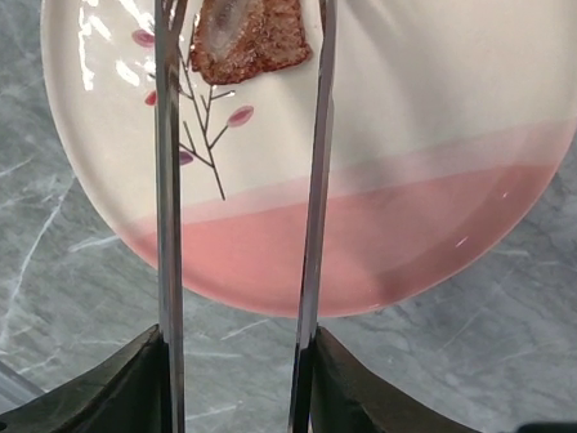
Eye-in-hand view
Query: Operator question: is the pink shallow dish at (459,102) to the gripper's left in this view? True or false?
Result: False.
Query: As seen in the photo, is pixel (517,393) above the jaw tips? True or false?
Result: False.
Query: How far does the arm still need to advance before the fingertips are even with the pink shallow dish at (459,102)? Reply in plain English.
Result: The forward offset of the pink shallow dish at (459,102) from the gripper's fingertips along the tool axis is 9.7 cm.
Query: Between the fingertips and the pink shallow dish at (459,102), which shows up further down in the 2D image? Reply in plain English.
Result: The fingertips are further down in the 2D image.
